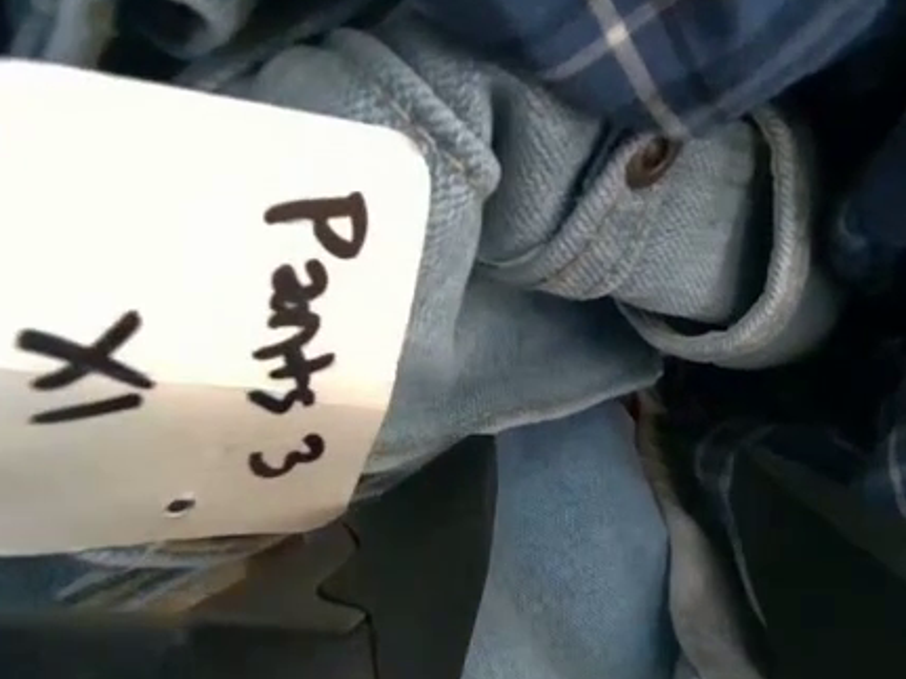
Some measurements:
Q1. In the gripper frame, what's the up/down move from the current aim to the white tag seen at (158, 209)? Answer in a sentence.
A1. The gripper's vertical error to the white tag seen at (158, 209), expressed in its own frame, is 4.9 cm up.

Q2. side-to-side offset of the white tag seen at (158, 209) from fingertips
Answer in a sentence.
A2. The sideways correction needed to align the end effector with the white tag seen at (158, 209) is 4.1 cm to the left.

